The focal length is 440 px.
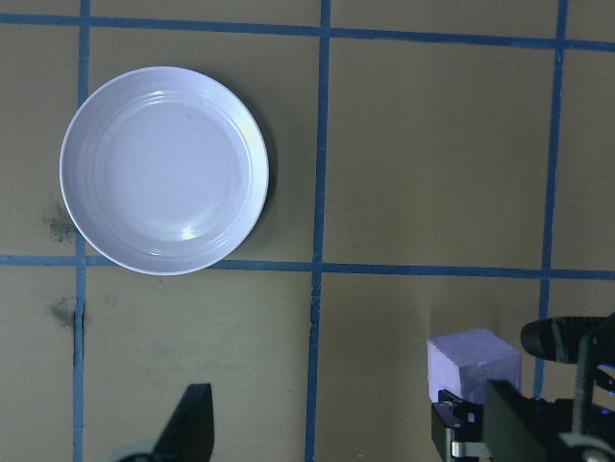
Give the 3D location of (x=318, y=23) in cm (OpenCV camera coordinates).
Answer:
(0.6, -20.8, 45.2)

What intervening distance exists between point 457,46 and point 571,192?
193 mm

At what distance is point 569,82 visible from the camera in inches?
18.17

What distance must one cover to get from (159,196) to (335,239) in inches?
7.29

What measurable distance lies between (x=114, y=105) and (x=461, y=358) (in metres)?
0.399

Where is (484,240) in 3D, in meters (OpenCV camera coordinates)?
(0.180, 0.012, 0.465)

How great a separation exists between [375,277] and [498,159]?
0.582ft

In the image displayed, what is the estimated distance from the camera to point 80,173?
1.429ft

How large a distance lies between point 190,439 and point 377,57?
16.53 inches

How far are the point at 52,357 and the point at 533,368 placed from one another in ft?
1.653

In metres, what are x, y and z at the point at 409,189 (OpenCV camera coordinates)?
(0.100, -0.041, 0.461)

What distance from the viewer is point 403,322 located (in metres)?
0.465

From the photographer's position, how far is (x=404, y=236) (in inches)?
18.19

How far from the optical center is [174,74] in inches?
16.91

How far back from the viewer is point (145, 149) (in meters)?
0.448

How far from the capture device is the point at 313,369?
46.4 centimetres

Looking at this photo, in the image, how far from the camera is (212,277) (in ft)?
1.502

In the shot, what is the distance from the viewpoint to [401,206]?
461 millimetres
